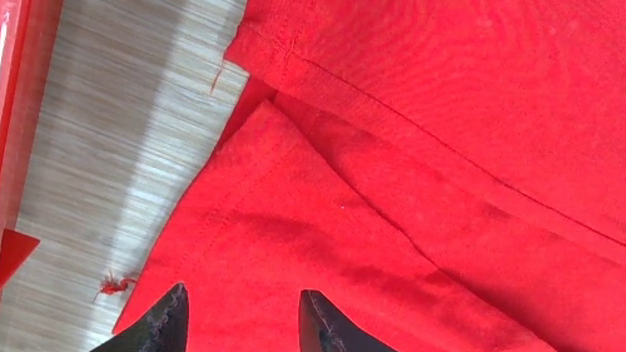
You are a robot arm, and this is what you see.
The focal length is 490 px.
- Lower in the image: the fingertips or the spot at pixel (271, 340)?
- In the image, the spot at pixel (271, 340) appears lower than the fingertips.
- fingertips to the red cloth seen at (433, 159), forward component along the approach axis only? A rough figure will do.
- Something like 0.07 meters.
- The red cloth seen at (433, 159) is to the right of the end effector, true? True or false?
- true
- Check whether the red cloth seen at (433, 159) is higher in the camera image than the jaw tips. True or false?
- True.
